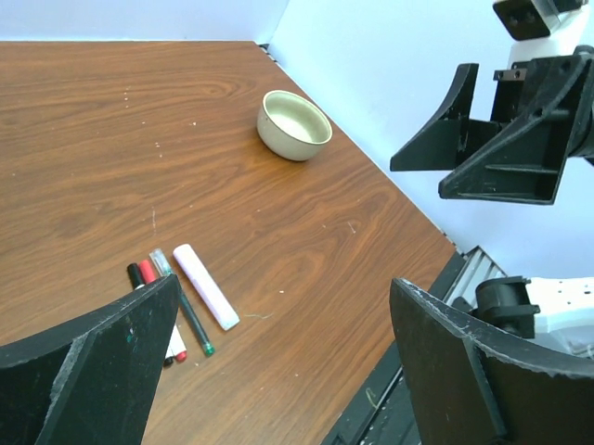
[INFO] farther from viewpoint point (55, 405) vs point (21, 87): point (21, 87)
[INFO] larger camera distance point (240, 348) or point (381, 365): point (381, 365)
[INFO] depth order point (231, 235) vs point (493, 387) - farther: point (231, 235)
[INFO] d(point (21, 87), point (180, 114)) (cm): 22
[INFO] 3D distance between point (381, 365) and point (240, 348) (cm): 21
